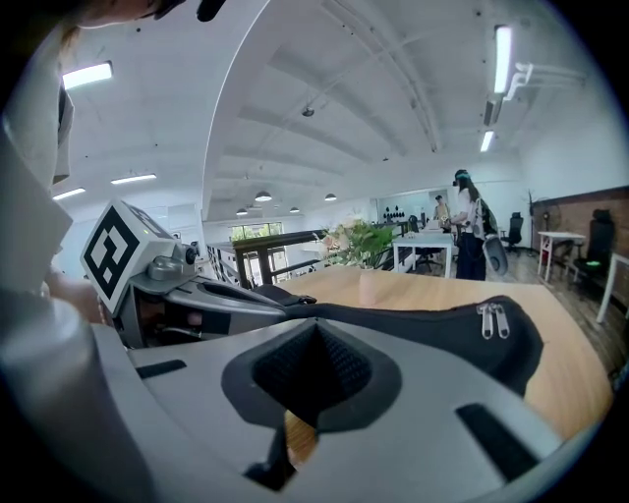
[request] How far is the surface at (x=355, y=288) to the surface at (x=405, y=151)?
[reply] 576.4 cm.
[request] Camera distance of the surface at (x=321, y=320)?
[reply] 10.0 cm.
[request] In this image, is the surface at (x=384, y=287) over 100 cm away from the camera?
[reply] Nope.
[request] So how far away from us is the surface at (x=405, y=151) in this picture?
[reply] 413.9 cm.
